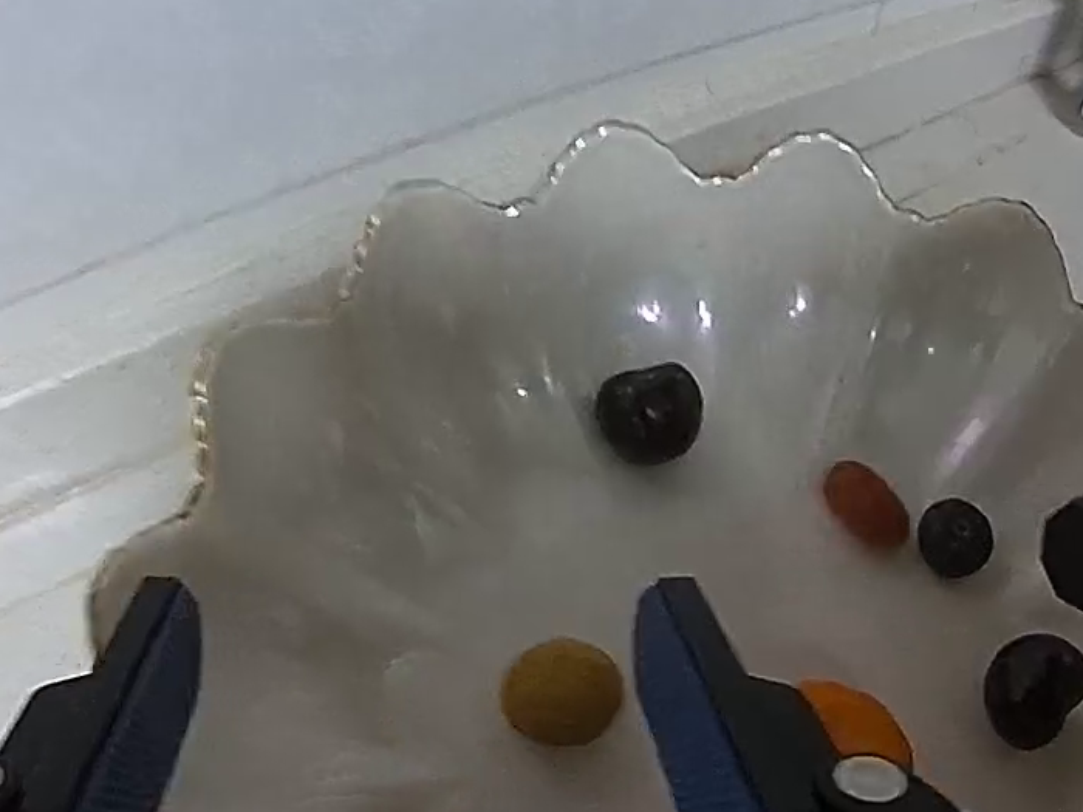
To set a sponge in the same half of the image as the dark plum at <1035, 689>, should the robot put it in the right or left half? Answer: right
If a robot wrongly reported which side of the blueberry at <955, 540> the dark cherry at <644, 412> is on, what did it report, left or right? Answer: right
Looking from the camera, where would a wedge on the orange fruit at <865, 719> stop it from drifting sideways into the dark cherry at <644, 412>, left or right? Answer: left
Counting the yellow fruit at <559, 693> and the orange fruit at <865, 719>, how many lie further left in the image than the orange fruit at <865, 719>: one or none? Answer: one
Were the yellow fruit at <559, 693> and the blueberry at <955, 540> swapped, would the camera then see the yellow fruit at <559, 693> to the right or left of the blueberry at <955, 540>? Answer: right
